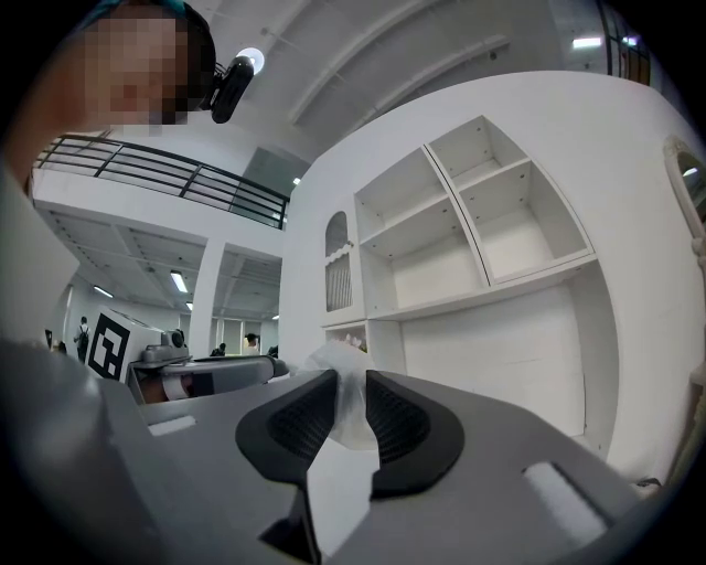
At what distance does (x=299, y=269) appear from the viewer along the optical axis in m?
1.717

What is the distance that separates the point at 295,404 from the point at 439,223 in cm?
69.3

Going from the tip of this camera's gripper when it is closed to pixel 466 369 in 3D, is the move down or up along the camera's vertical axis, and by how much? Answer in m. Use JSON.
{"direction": "down", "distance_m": 0.265}

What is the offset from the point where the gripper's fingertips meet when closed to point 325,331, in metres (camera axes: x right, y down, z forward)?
(-0.125, 0.174, 0.660)

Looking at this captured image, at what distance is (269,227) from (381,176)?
2.027 metres

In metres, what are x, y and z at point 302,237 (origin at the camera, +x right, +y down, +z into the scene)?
(-0.580, -0.523, 1.818)

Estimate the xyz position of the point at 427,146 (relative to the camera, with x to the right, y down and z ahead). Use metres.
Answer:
(0.300, -0.560, 0.533)

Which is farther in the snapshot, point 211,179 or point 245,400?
point 211,179

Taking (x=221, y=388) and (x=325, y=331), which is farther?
(x=325, y=331)

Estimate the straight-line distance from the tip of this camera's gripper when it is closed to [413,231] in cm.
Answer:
63.1

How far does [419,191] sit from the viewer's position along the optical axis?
0.785 m

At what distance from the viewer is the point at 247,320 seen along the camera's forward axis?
5.546m

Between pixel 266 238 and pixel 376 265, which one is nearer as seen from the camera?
pixel 376 265

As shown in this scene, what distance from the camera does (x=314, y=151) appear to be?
3426 millimetres

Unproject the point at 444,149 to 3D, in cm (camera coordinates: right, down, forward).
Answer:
(38.1, -56.8, 54.1)

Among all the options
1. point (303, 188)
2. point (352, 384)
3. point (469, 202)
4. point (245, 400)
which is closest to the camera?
point (245, 400)

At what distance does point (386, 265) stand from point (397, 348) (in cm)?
39.7

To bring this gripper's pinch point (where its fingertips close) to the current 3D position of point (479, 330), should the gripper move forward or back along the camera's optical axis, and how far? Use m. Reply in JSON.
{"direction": "forward", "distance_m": 0.406}

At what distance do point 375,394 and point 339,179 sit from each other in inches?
70.98

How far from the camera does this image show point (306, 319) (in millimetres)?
1441

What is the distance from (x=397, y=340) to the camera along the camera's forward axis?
700 millimetres

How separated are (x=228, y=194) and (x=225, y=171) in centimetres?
49.8

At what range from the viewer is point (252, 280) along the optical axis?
3144 mm

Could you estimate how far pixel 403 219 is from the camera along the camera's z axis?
568 millimetres

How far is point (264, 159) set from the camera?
2914 mm

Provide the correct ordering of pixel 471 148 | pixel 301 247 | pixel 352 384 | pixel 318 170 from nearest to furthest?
pixel 352 384 → pixel 471 148 → pixel 301 247 → pixel 318 170

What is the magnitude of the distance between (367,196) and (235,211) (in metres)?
2.509
